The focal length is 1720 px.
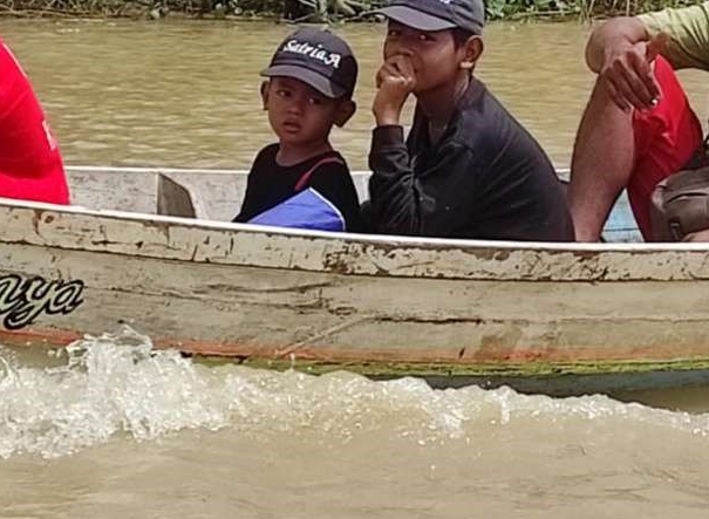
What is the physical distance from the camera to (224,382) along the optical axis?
422 cm

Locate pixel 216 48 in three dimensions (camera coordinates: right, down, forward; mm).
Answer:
(-913, -1392, 11311)

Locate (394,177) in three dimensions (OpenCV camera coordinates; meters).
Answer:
(0.10, -0.21, 4.31)

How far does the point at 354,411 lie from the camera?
4214 mm

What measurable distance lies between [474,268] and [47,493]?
1.21 metres

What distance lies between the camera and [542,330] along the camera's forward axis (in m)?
4.40

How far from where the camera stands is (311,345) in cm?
429

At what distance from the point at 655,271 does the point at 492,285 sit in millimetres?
420

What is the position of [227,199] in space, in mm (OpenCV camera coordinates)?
(-394, -186, 5358)

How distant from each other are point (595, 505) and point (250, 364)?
0.99 metres

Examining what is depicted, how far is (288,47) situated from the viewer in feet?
14.3

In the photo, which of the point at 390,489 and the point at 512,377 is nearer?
the point at 390,489

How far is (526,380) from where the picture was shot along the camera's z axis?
4.50 meters

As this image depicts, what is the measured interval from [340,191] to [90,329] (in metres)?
0.76

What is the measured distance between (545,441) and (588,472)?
0.75ft

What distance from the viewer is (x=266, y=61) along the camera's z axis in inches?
421

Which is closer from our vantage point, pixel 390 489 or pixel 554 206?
pixel 390 489

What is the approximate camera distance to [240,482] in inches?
148

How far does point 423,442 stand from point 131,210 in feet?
5.28

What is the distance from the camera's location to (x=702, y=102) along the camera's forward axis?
31.5 feet

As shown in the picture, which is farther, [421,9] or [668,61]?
[668,61]
